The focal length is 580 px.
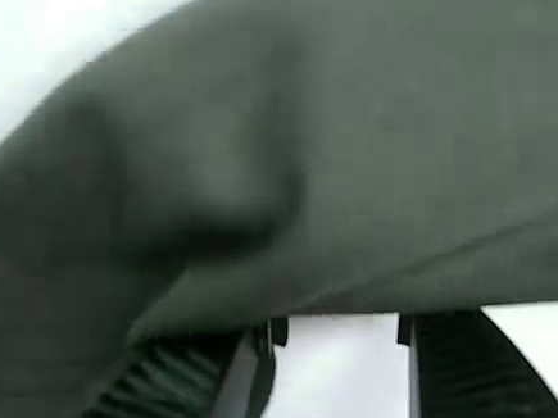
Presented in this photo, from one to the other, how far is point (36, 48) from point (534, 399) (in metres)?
0.118

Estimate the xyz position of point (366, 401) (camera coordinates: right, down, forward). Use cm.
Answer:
(2.2, 4.9, 14.8)

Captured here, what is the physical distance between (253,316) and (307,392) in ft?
0.156

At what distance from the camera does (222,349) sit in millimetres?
103

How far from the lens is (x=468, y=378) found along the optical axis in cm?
9.2

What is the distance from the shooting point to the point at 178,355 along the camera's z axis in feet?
0.330

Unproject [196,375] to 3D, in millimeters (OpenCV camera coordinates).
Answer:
(-13, 27, 96)

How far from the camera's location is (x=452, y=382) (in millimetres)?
91

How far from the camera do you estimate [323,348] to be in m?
0.145

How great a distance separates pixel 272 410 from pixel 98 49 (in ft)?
0.322

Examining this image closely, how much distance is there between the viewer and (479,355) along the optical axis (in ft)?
0.321

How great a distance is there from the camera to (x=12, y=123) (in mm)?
135

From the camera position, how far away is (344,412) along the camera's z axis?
15.0 cm

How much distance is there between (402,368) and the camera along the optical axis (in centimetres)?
14.5

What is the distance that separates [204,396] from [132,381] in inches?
0.48

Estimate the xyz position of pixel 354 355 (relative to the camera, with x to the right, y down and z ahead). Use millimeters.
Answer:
(19, 37, 145)
